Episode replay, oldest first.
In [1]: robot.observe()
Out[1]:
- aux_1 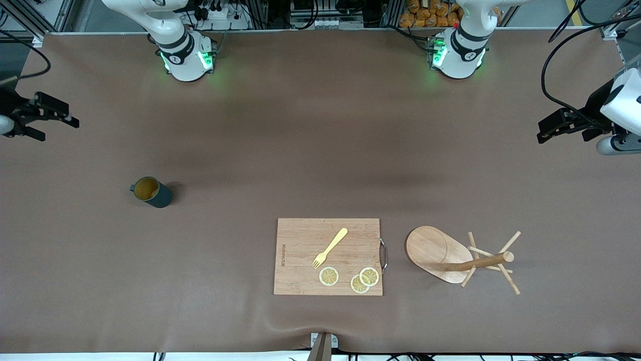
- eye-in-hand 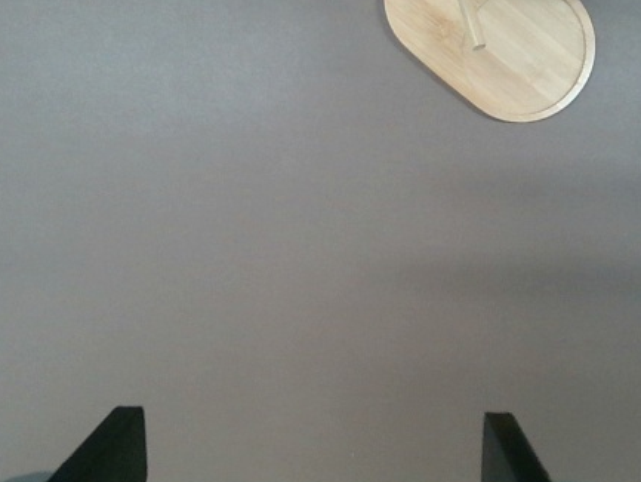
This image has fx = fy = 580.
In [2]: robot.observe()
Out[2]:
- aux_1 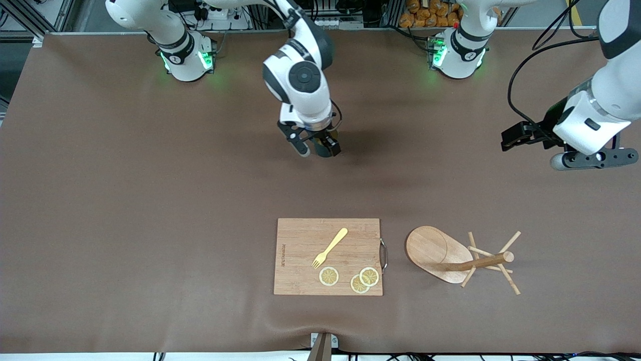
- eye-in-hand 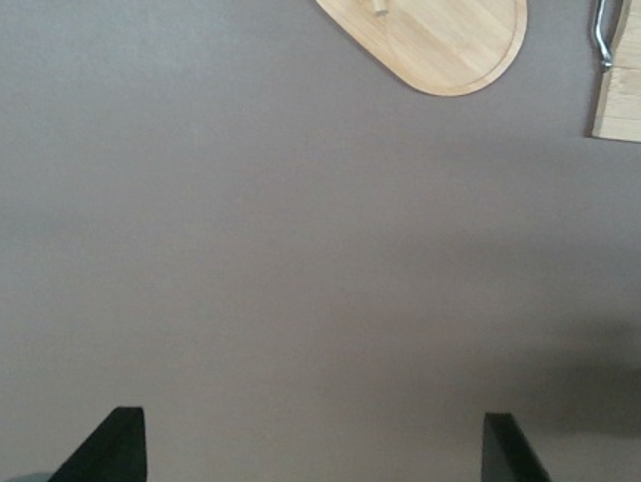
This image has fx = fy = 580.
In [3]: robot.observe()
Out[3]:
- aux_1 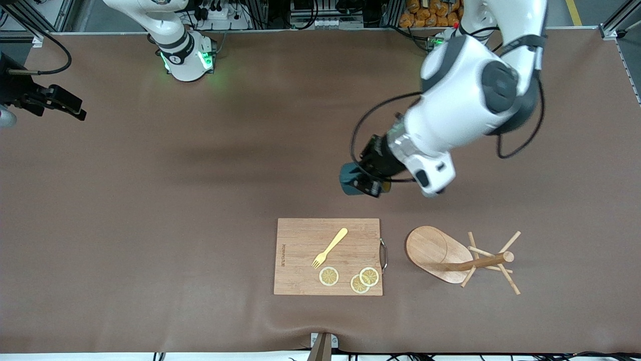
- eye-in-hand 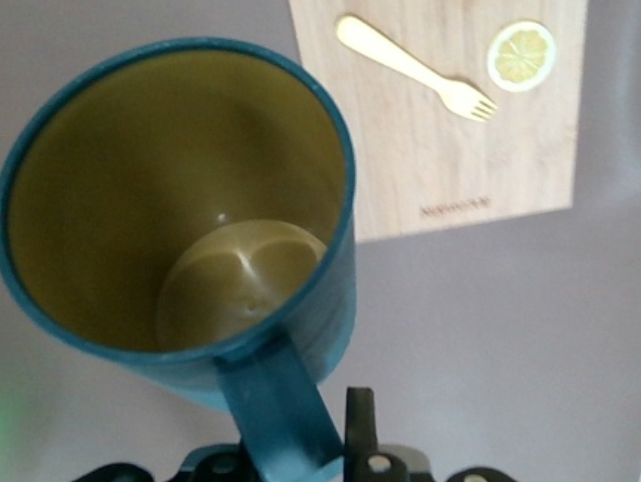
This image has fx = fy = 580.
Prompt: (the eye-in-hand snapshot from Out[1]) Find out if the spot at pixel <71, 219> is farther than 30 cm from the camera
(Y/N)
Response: Y

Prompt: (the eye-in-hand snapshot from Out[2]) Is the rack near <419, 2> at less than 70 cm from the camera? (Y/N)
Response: Y

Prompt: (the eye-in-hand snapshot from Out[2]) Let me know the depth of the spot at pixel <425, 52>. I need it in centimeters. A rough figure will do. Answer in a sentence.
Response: The spot at pixel <425, 52> is at a depth of 51 cm.

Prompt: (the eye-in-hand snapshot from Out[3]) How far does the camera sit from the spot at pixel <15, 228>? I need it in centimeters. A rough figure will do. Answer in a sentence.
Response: The distance between the lens and the spot at pixel <15, 228> is 13 cm.

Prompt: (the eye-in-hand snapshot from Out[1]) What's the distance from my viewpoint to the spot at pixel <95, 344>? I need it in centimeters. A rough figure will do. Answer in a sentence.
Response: The z-distance from the camera to the spot at pixel <95, 344> is 64 cm.

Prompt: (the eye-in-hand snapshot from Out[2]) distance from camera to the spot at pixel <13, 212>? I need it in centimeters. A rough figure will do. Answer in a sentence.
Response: From the lens, the spot at pixel <13, 212> is about 57 cm away.

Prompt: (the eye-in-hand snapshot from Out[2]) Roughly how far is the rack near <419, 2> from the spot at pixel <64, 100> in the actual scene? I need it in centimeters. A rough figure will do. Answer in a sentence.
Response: The distance of the rack near <419, 2> from the spot at pixel <64, 100> is about 34 cm.

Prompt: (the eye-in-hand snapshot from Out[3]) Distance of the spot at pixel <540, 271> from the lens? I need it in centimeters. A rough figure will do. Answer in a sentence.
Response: The image puts the spot at pixel <540, 271> at a depth of 63 cm.

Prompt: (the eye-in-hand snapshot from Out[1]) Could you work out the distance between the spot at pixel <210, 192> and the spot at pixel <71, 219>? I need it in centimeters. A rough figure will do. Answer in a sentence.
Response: A string stretched from the spot at pixel <210, 192> to the spot at pixel <71, 219> would measure 15 cm.

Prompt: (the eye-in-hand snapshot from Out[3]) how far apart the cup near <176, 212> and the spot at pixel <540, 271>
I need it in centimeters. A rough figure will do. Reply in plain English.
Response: Straight-line distance, the cup near <176, 212> to the spot at pixel <540, 271>: 53 cm.

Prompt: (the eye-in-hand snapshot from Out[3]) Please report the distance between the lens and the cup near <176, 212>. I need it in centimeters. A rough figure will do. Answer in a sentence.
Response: The distance from the camera to the cup near <176, 212> is 20 cm.

